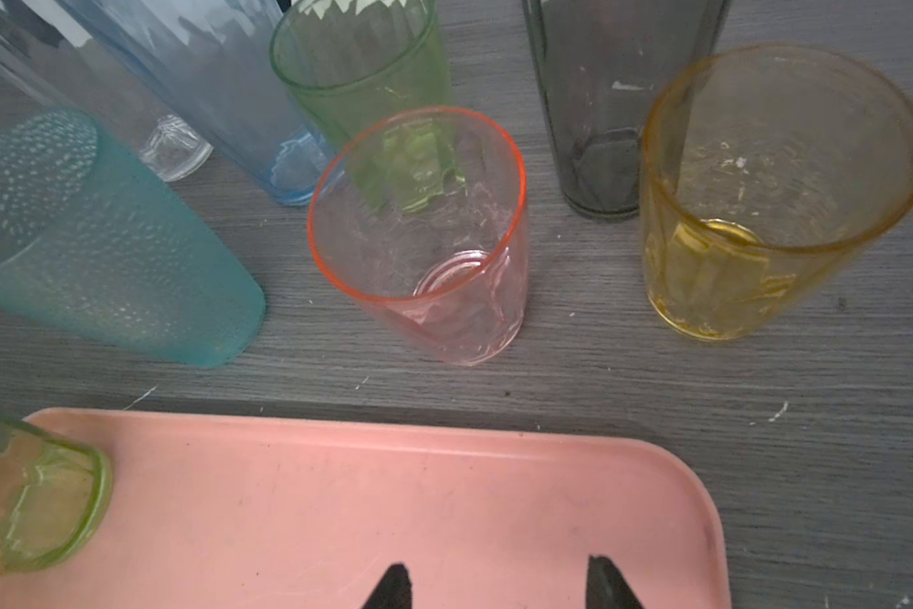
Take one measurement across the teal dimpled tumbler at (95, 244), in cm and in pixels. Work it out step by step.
Real span ≈ 7.4 cm
Opposite edges: (65, 329), (130, 151)
Span in pixels = √((130 - 65)² + (329 - 151)²) = 189 px
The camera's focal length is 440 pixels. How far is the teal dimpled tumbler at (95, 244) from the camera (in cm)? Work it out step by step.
Depth = focal length × real span / span in pixels = 440 × 7.4 / 189 = 17.2 cm
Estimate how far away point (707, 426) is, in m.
0.20
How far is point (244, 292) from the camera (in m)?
0.25
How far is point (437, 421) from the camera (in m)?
0.22
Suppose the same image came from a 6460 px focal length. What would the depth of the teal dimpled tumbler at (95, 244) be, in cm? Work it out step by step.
Depth = focal length × real span / span in pixels = 6460 × 7.4 / 189 = 252.9 cm
